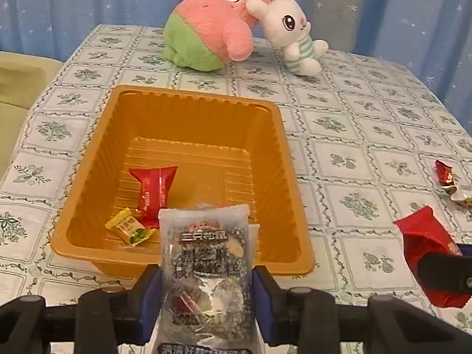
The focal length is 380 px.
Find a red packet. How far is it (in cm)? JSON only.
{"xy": [155, 180], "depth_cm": 38.3}
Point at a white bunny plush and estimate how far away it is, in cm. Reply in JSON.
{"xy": [282, 18], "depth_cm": 62.5}
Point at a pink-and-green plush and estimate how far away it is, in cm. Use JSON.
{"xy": [208, 30], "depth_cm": 59.6}
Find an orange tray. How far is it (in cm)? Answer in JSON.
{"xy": [228, 146], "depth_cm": 50.4}
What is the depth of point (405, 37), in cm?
86.8
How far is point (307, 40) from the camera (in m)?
0.675
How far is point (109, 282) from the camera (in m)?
0.330
